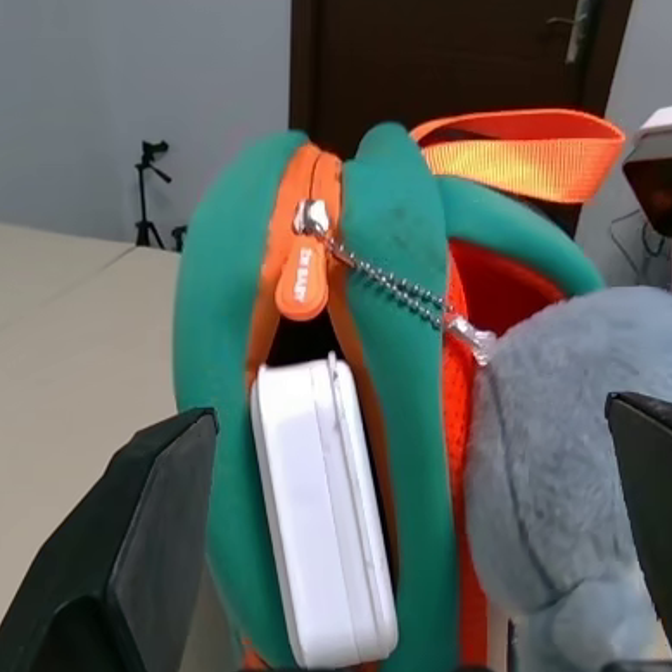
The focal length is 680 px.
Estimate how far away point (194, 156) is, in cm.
244.7
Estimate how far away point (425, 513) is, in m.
0.191
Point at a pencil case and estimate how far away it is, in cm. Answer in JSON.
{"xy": [325, 510], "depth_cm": 18.5}
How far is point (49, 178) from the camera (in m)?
2.105
